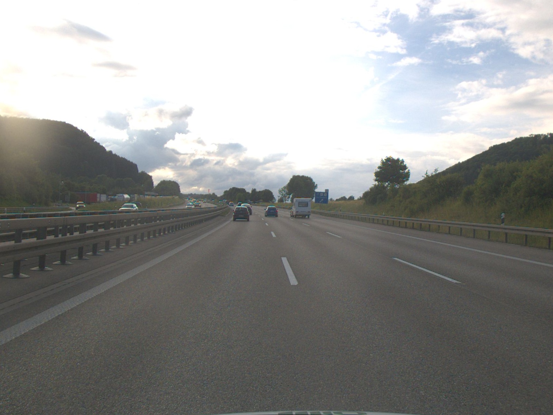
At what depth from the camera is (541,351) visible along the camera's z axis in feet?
19.3

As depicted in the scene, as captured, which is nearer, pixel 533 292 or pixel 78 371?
pixel 78 371

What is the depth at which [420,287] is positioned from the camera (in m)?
10.8

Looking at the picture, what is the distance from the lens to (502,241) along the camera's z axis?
24.8 m

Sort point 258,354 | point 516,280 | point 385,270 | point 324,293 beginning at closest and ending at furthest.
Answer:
point 258,354 < point 324,293 < point 516,280 < point 385,270

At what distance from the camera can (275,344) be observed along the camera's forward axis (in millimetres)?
6170

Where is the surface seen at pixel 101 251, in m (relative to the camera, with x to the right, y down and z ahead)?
(-5.44, 1.31, 17.54)

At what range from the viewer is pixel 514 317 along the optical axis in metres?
7.69

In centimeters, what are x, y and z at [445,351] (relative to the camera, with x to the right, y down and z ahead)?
(181, 147, 592)

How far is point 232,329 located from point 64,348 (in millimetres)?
1940

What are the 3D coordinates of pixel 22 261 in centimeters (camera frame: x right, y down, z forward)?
(-522, 106, 1164)

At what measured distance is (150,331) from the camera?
682 centimetres

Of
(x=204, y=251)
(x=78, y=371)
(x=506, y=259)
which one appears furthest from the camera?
(x=204, y=251)

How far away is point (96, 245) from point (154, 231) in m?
9.26

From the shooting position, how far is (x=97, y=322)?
7272mm

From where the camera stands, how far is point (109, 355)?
5789 millimetres

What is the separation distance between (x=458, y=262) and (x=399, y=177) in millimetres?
63329

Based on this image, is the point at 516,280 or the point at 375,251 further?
the point at 375,251

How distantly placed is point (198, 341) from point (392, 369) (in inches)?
88.2

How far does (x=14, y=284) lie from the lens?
10399 mm

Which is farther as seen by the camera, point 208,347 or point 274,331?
point 274,331

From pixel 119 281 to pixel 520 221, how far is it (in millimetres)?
25162

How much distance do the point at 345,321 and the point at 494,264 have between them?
29.6 feet
